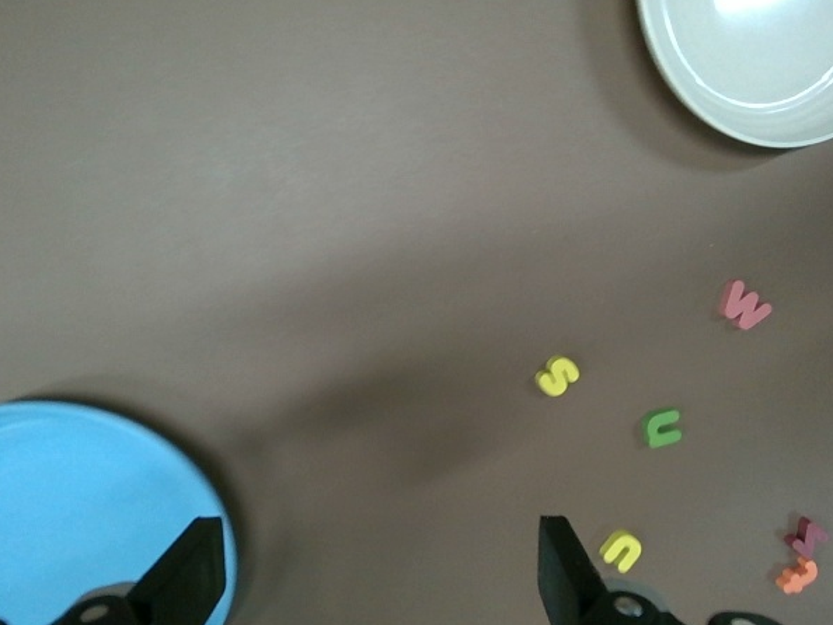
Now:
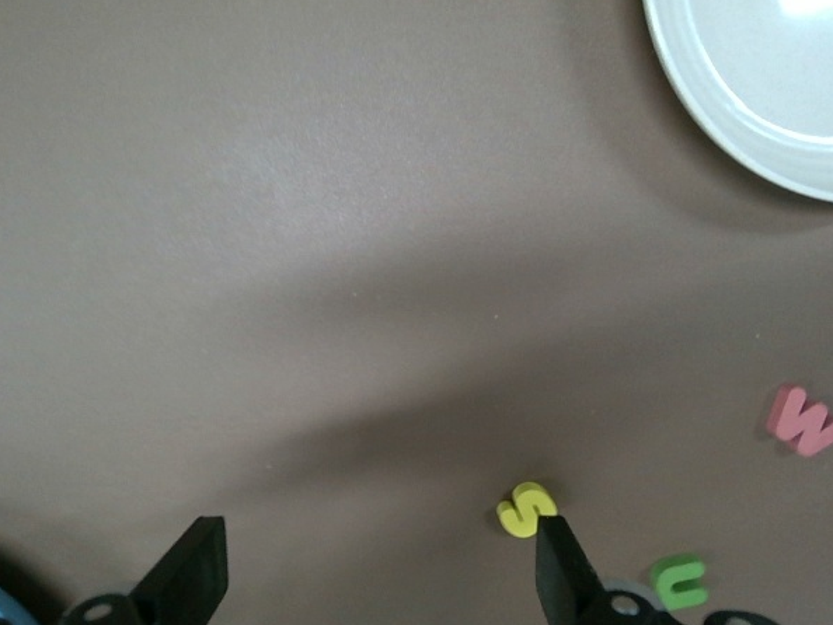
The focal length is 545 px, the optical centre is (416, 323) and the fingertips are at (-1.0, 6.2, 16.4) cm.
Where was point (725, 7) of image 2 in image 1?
[688, 12]
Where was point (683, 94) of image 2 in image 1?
[664, 73]
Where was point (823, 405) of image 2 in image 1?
[755, 293]
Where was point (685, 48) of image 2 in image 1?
[663, 40]
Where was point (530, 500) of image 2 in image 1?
[560, 367]
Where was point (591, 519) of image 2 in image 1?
[602, 383]
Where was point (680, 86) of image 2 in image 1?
[662, 67]
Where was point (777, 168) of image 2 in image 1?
[728, 125]
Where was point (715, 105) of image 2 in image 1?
[684, 81]
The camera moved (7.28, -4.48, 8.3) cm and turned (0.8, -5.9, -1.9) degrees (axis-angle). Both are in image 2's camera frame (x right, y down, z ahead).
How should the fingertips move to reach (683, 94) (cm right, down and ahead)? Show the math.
In image 1: (664, 73)
Lens distortion: small
Without the rotation = (664, 73) rotated by (-0.8, 5.9, 1.9) degrees = (742, 78)
Shift in x = 742 − 683 = 59 px
Pixels from centre = 742 − 416 = 326 px
Depth = (focal length × move right − pixels from centre × move ahead) ÷ shift = (545 × 7.28 − 326 × 8.3) ÷ 59 = (3967.6 − 2705.8) ÷ 59 = 1261.8 ÷ 59 = 21.4 cm
Right of the camera ≈ 10.6 cm
Down from the camera ≈ -9.1 cm
From the fingertips = (right, down, depth) − fingertips = (10.6, -9.1, 21.4) − (-1.0, 6.2, 16.4) = (11.6, -15.3, 5.0) cm
Would closing now pinch that exact spot? no
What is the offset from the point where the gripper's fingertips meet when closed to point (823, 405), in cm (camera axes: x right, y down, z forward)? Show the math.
In image 1: (755, 293)
Lens distortion: small
Without the rotation = (755, 293) rotated by (-0.8, 5.9, 1.9) degrees = (839, 312)
Shift in y = 312 − 405 = -93 px
Pixels from centre = 312 − 323 = -11 px
Depth = (focal length × move down − pixels from centre × move ahead) ÷ shift = (545 × (-4.48) − (-11) × 8.3) ÷ (-93) = (-2441.6 − (-91.3)) ÷ (-93) = -2350.3 ÷ (-93) = 25.3 cm
Right of the camera ≈ 19.1 cm
Down from the camera ≈ 3.9 cm
From the fingertips = (right, down, depth) − fingertips = (19.1, 3.9, 25.3) − (-1.0, 6.2, 16.4) = (20.1, -2.3, 8.9) cm
Would closing now pinch that exact spot? no
